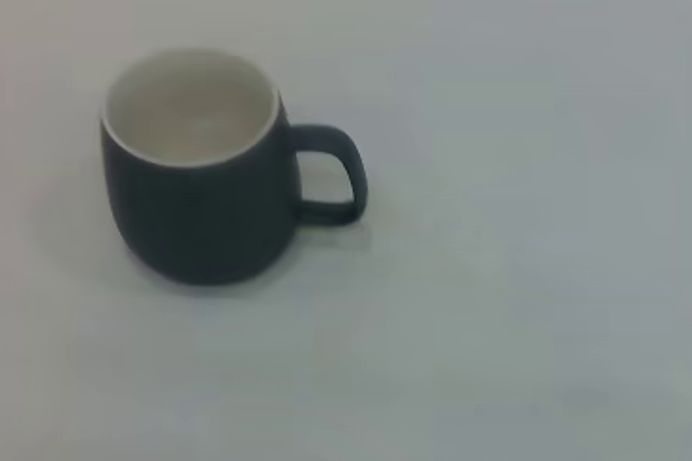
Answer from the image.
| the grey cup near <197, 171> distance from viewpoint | 51.2 centimeters. |
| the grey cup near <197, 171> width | 10.1 centimeters. |
